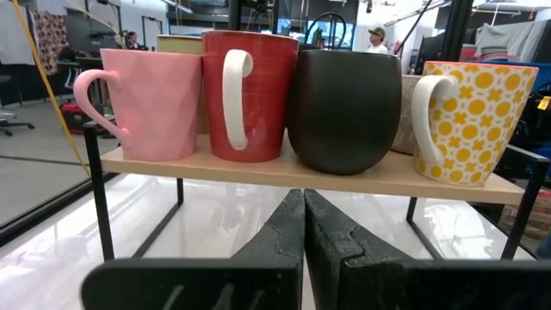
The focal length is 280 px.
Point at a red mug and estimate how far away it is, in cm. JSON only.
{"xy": [250, 58], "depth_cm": 24.1}
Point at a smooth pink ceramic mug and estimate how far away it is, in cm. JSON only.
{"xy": [151, 77], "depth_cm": 24.4}
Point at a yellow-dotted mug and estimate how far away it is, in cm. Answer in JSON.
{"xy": [469, 96], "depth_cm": 23.2}
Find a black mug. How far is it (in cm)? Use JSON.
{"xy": [345, 95], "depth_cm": 22.9}
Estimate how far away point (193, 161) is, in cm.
28.3
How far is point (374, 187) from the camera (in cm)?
26.5
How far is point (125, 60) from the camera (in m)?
0.23
